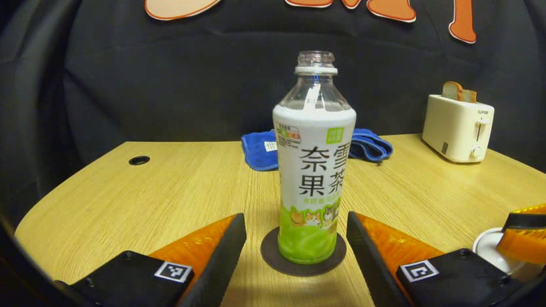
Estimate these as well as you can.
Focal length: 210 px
would the bottle be more than 20 millimetres across
True or false?
True
Say the depth of the bottle. [millimeters]
120 millimetres
how far away is the coaster located at 296,269 from the camera in this shot
[millimeters]
158 millimetres
Kindly provide the distance between the bottle located at 313,114 and the toaster located at 457,123. [millimeters]
436 millimetres
